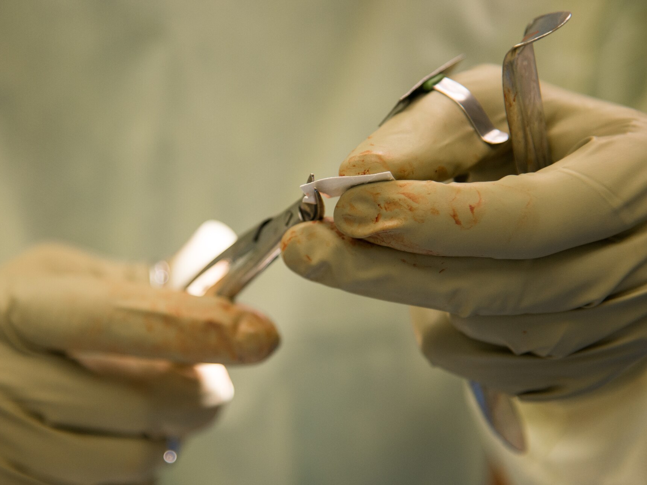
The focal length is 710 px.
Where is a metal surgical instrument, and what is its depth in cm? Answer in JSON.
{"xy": [526, 162], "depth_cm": 19.6}
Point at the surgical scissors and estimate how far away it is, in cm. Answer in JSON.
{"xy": [253, 250], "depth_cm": 23.0}
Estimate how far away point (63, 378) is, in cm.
25.7
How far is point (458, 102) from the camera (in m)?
0.194
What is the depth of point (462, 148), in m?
0.193
